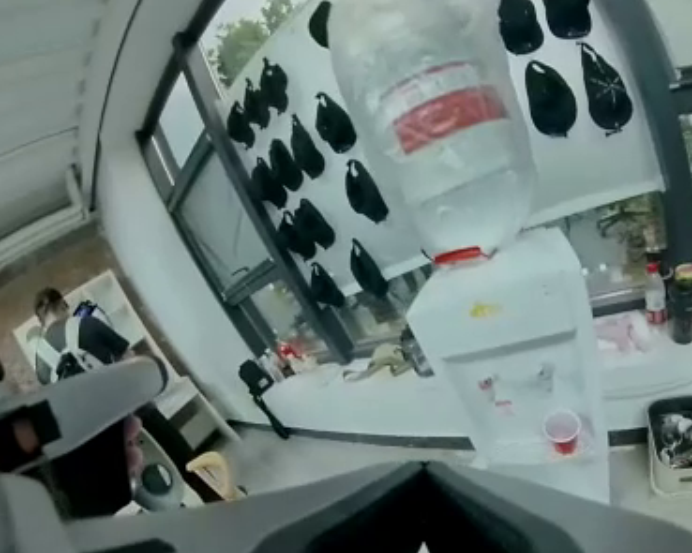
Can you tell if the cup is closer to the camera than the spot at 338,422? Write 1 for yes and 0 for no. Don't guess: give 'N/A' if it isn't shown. 1
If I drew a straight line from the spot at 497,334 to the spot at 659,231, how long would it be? About 842mm.
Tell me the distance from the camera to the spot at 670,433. Maybe 368mm.
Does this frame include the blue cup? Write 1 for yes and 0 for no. 0
